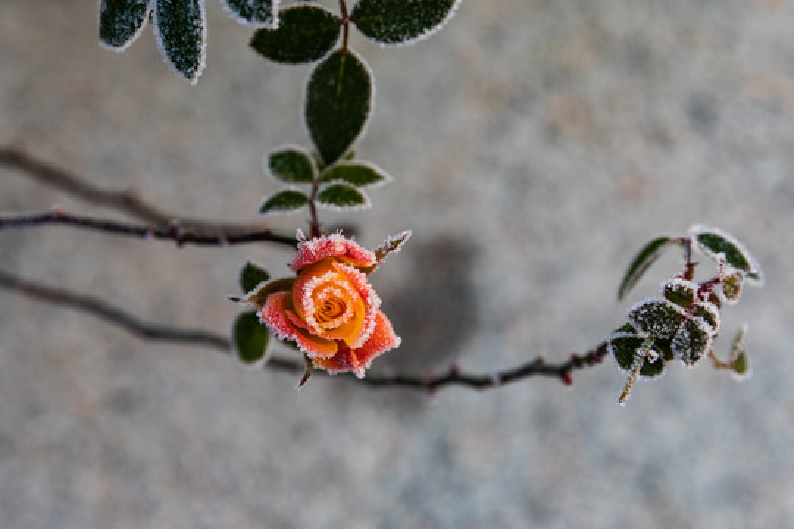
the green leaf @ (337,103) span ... 38 millimeters.
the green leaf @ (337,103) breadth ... 21 millimeters.
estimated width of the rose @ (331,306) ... 42 millimeters.
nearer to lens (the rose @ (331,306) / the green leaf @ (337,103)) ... The rose.
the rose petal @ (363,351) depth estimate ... 357 millimeters.
